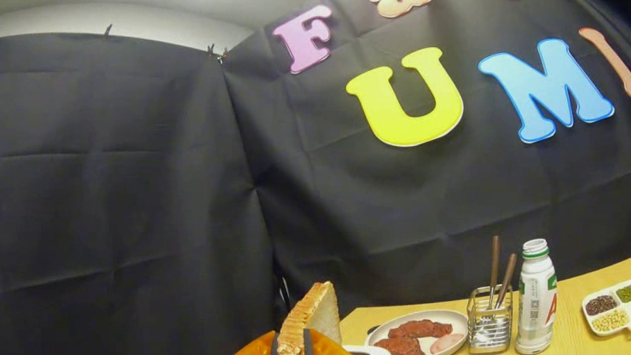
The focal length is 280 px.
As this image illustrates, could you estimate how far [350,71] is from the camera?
865mm

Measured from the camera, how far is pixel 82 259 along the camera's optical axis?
1.575ft

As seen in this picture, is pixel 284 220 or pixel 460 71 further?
pixel 284 220

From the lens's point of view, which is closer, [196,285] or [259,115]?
[196,285]

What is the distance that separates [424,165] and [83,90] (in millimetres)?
1095

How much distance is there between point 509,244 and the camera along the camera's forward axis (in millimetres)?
560

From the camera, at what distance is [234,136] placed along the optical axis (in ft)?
3.412

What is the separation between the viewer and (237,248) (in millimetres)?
830

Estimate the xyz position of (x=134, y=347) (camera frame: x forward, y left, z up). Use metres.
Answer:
(0.457, 0.452, -0.464)

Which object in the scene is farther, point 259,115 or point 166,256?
point 259,115

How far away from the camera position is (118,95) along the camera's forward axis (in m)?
0.746

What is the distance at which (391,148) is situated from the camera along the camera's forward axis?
2.515ft

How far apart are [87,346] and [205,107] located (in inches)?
39.20

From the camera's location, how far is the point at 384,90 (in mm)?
791

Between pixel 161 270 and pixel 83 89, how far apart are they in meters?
0.748

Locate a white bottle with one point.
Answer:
(535, 298)

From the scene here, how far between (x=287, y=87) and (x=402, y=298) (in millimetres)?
901

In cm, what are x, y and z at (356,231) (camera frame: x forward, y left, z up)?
(79.8, -12.0, -17.8)
